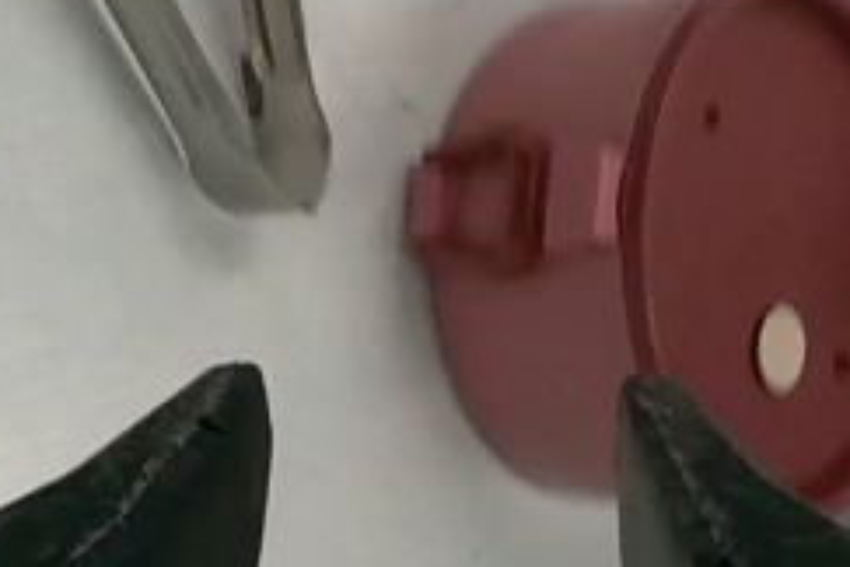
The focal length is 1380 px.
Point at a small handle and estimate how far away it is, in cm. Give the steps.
Location: (508, 201)
Endpoints: (510, 274), (517, 131)
Size in the image = sqrt((517 - 510)^2 + (274 - 131)^2) = 143 px
Physical size: about 3.3 cm
Distance from the camera = focal length * physical size / size in the image = 1380 * 3.3 / 143 = 31.8 cm
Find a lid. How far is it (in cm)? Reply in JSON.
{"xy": [781, 218], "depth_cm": 36.6}
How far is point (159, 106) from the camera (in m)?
0.29
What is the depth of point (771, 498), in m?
0.10
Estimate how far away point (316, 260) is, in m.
0.33
